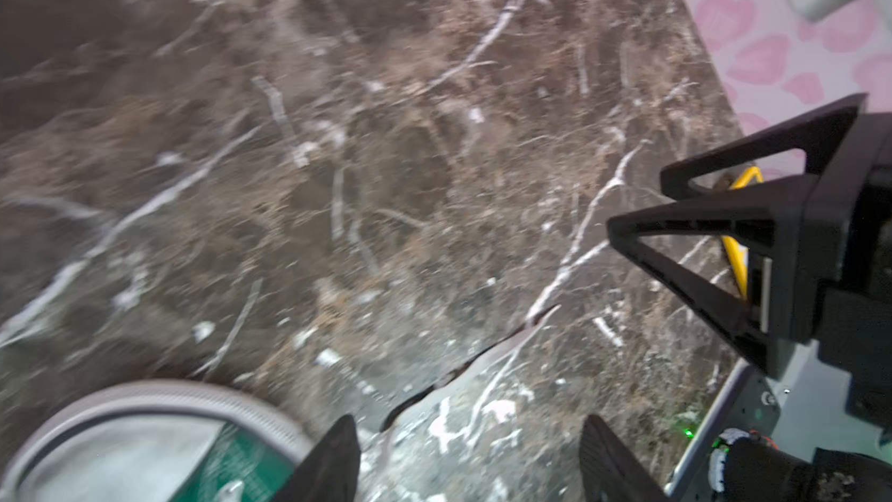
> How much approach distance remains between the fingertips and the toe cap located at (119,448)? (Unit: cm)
About 3.7 centimeters.
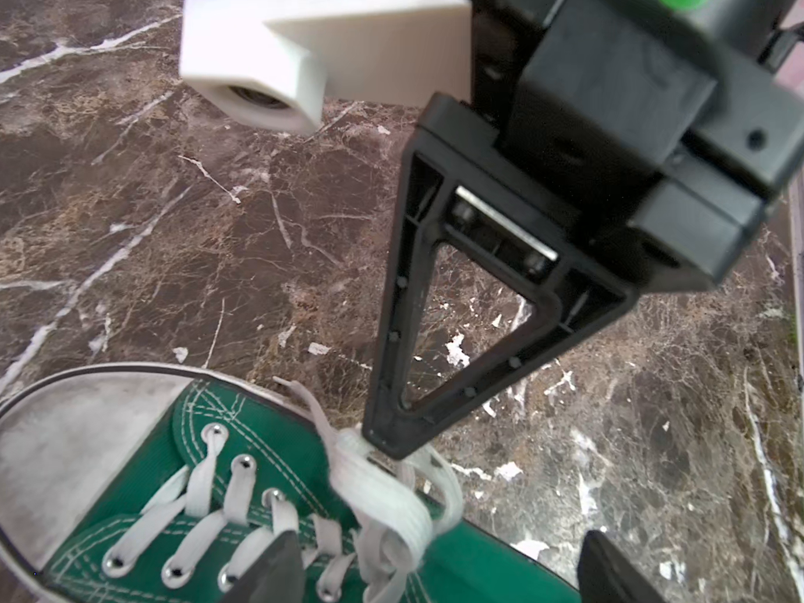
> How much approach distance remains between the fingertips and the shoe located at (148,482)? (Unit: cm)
About 4.4 centimeters.
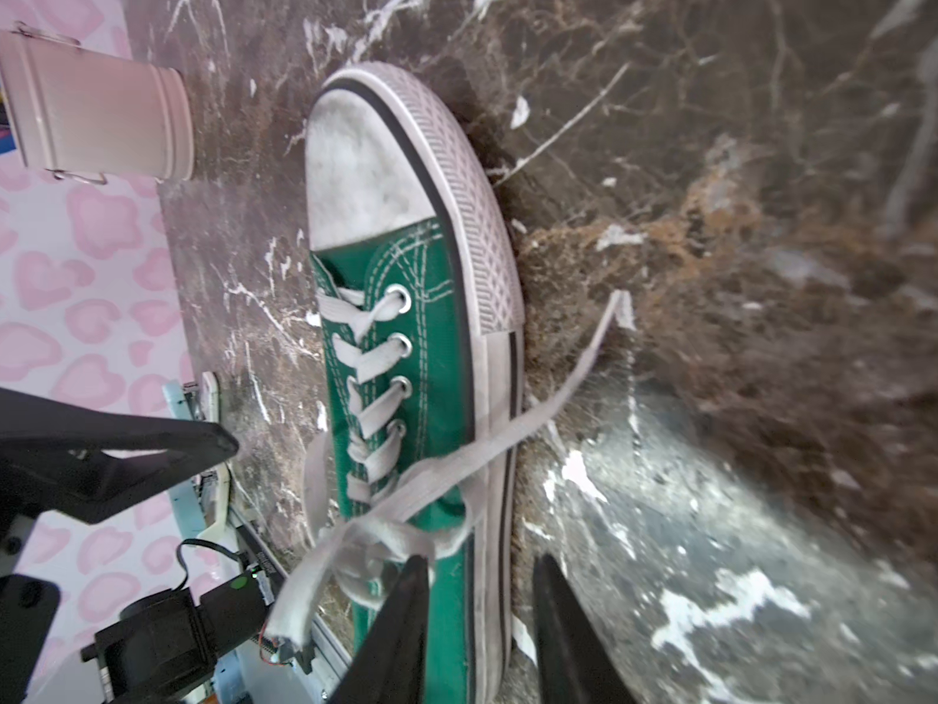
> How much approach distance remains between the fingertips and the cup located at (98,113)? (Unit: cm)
About 31.0 centimeters.
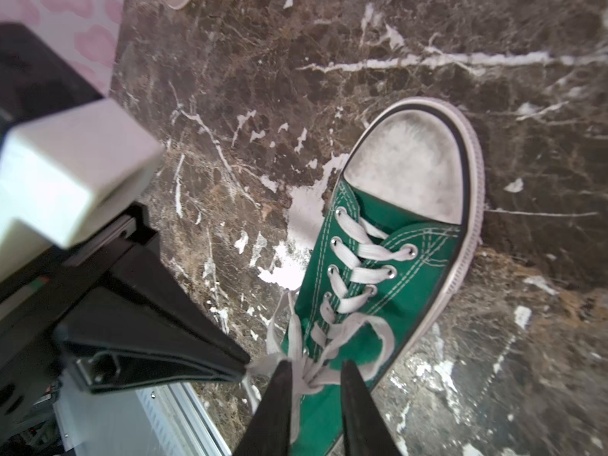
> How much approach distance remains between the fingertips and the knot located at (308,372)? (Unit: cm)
About 3.7 centimeters.
